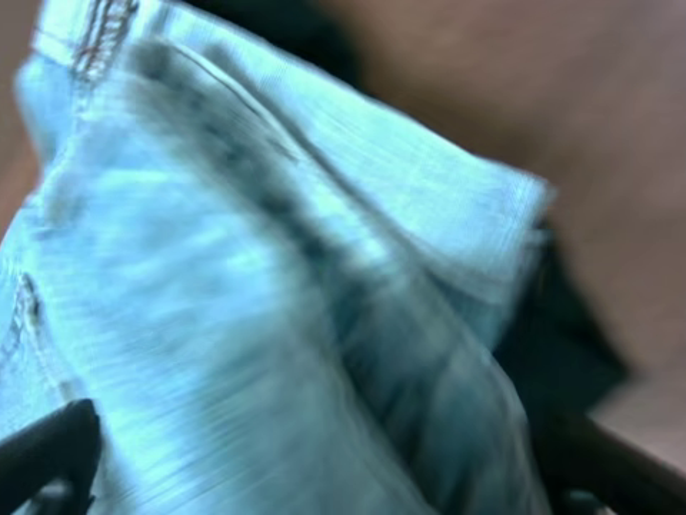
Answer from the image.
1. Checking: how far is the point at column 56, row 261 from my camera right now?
7.4 inches or so.
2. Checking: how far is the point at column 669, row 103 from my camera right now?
6.9 inches or so.
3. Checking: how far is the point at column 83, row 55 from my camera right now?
7.0 inches or so.
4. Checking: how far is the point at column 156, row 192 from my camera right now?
6.8 inches or so.
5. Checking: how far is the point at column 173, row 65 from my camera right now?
6.9 inches or so.
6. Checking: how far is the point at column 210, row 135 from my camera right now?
6.8 inches or so.
